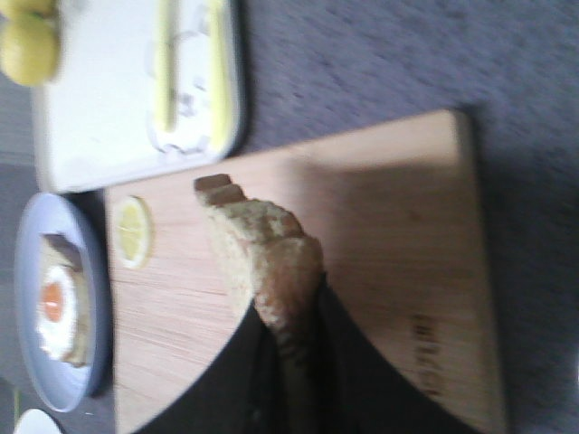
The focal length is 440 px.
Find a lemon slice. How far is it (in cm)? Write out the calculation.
Pixel: (133, 226)
Opposite edges: (132, 196), (132, 268)
Size in pixels = 268 - 196 = 72 px
Actual size ≈ 5.9 cm
Distance from the camera = focal length · actual size / size in pixels = 440 · 5.9 / 72 = 36.1 cm
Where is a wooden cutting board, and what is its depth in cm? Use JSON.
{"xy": [384, 192], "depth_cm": 20.8}
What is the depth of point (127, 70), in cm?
41.5
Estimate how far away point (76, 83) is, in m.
0.494
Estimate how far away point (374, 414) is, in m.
0.065
